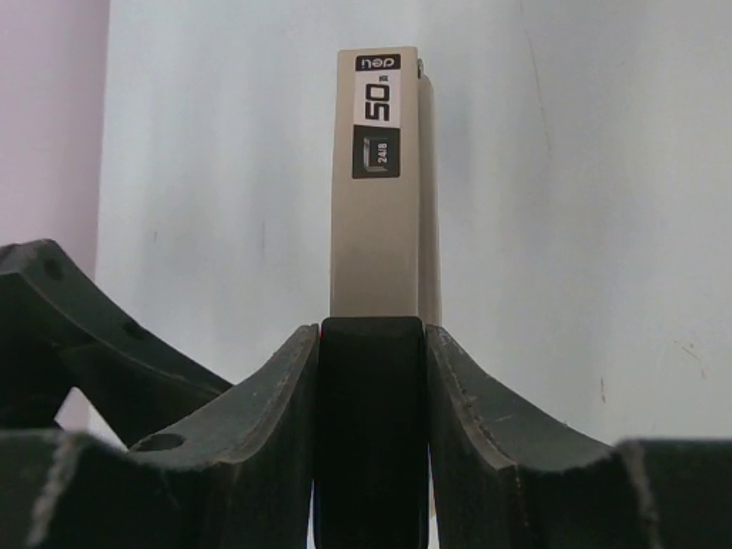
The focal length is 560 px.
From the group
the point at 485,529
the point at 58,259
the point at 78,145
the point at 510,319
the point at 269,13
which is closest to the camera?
the point at 485,529

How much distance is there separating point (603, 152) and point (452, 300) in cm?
10.1

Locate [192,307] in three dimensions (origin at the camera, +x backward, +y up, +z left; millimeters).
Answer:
(-435, -26, 135)

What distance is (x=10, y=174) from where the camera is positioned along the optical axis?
530 mm

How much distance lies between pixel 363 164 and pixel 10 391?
12.8 cm

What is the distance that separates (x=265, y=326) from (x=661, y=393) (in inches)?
9.69

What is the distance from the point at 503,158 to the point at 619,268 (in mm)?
78

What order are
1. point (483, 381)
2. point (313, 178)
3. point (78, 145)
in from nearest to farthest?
point (483, 381) → point (313, 178) → point (78, 145)

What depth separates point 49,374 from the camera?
18.0 cm

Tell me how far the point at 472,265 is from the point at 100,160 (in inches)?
18.49

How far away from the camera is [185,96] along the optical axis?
0.458 m

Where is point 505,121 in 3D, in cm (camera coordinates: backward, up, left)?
(-27.6, 7.6, -6.9)

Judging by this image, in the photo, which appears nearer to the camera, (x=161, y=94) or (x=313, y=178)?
(x=313, y=178)

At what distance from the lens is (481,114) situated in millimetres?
284

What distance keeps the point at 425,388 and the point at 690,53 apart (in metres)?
0.191

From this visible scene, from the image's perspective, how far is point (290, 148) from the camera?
374 mm

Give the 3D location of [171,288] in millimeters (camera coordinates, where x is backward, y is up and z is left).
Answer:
(-455, -11, 158)

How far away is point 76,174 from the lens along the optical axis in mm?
574

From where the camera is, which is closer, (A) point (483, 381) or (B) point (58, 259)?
(A) point (483, 381)

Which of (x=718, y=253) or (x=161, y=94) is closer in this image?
(x=718, y=253)

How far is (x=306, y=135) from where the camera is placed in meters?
0.365

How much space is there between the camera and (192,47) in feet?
1.496

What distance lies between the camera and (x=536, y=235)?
0.262 m
